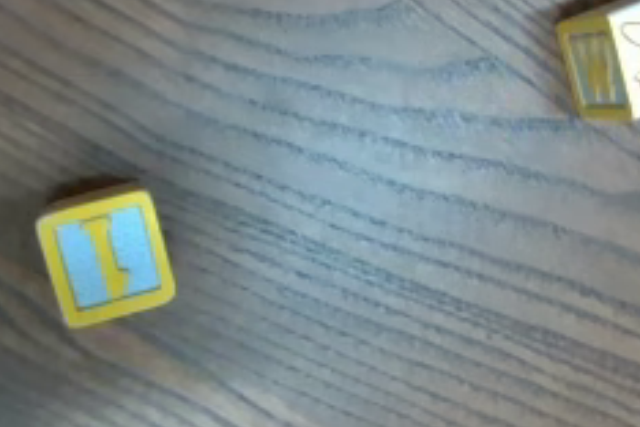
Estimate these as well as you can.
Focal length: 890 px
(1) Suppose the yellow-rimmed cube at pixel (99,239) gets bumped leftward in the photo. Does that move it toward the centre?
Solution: No.
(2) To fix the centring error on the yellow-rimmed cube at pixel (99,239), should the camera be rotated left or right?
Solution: Left.
